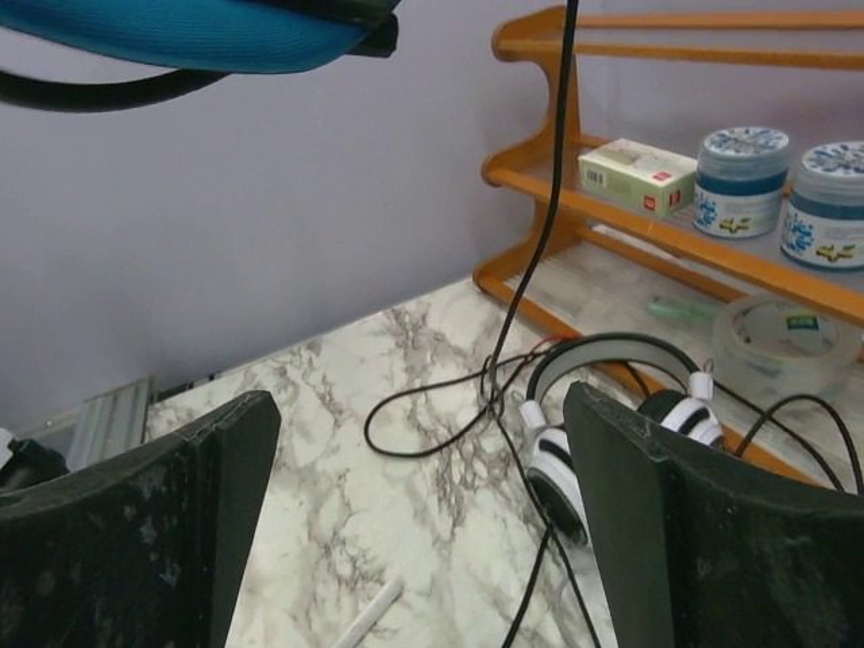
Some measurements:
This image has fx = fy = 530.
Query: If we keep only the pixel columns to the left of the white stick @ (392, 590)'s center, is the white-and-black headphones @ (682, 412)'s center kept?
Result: no
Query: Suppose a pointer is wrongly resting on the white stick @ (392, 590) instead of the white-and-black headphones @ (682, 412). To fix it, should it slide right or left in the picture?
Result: right
